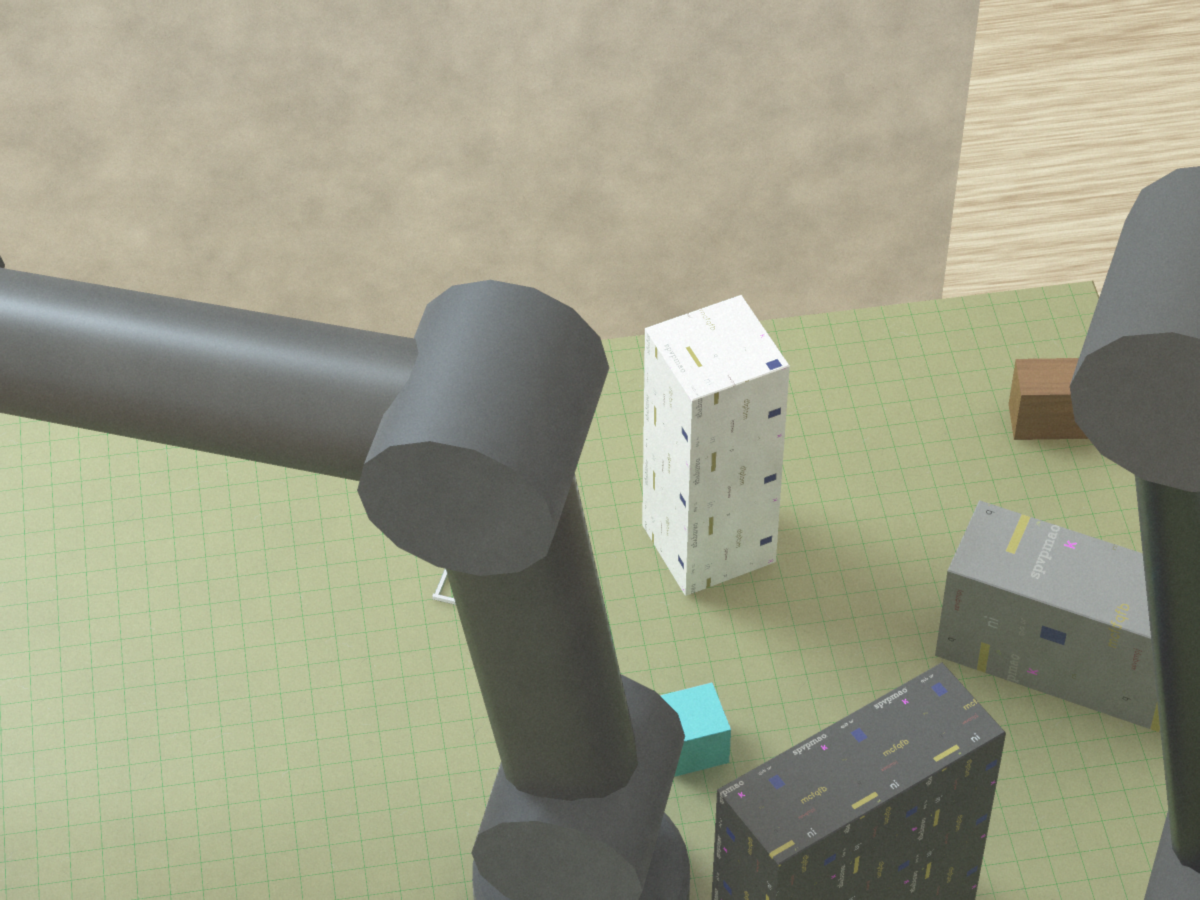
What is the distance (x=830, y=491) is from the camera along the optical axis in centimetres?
195.0

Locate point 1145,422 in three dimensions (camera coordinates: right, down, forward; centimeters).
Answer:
(23.1, -1.2, 121.5)

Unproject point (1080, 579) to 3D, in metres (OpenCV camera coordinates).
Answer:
(0.299, 0.080, 1.786)

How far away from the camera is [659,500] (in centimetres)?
187.5

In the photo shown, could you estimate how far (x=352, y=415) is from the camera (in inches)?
55.49

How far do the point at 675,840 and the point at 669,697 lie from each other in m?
0.103

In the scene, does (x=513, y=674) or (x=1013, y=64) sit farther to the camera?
(x=1013, y=64)

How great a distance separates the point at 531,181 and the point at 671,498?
63.3 centimetres

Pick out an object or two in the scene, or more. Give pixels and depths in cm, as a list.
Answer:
- block [1043, 400]: 194.8 cm

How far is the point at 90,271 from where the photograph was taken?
2.416 m

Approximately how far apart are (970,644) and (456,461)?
1.887 feet

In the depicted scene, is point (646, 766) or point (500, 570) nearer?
point (500, 570)

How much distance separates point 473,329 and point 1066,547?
54.8 centimetres

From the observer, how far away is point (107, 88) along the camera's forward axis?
2.265 m

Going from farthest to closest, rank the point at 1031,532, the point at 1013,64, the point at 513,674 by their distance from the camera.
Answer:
the point at 1013,64 → the point at 1031,532 → the point at 513,674

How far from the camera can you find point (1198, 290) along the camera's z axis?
1.185 meters

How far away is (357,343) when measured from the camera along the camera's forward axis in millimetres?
1425

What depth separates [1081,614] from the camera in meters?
1.769
